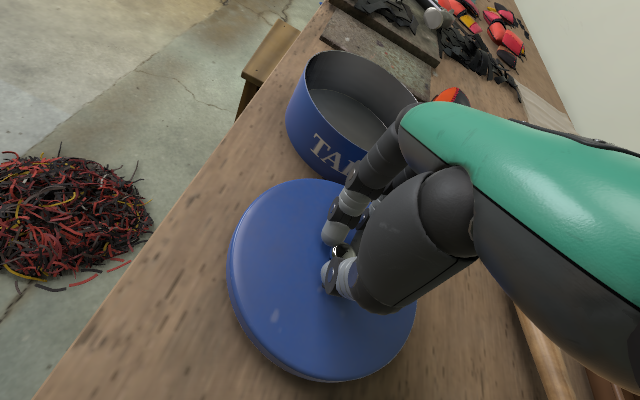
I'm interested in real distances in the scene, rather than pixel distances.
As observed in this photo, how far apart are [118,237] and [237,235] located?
0.758 metres

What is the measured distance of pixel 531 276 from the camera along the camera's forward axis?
67mm

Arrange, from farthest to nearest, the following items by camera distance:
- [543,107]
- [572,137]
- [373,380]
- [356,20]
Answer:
[543,107] > [356,20] > [373,380] > [572,137]

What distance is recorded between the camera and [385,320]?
220 millimetres

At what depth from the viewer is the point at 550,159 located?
0.072m

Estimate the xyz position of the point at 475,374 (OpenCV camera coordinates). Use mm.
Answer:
(143, 160, 268)

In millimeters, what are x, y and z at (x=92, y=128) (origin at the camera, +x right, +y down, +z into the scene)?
(-724, -228, 929)

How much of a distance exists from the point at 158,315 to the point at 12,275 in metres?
0.789

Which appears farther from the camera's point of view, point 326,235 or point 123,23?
point 123,23

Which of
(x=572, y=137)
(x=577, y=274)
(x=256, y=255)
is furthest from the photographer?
(x=256, y=255)

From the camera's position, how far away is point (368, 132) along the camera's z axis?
0.376 meters

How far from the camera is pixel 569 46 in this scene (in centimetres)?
99.3

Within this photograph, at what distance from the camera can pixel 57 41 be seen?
40.55 inches

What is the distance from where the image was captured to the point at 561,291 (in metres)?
0.061

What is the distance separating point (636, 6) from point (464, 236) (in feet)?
4.143

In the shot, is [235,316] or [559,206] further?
[235,316]

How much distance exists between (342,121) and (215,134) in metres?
0.883

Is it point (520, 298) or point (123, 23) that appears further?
point (123, 23)

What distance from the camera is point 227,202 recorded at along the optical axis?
248mm

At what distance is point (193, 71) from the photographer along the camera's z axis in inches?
48.53

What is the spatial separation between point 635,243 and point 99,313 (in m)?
0.235

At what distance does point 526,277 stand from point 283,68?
370 millimetres

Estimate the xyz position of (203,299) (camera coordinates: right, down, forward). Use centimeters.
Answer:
(-8.1, 6.9, 20.4)
